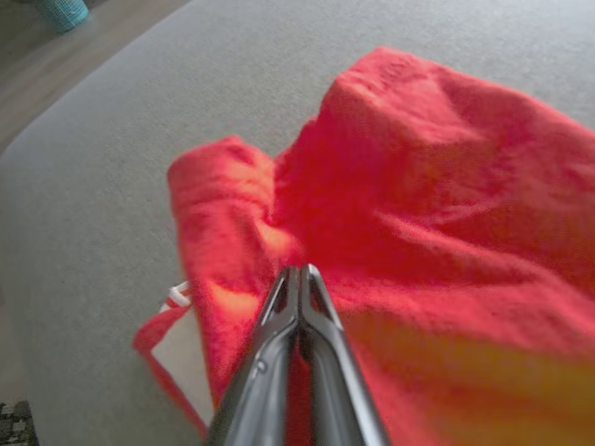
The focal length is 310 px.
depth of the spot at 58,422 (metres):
0.157
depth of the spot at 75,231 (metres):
0.225
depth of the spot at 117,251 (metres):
0.201
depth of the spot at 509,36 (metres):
0.188
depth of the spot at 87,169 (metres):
0.263
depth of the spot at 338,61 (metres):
0.224
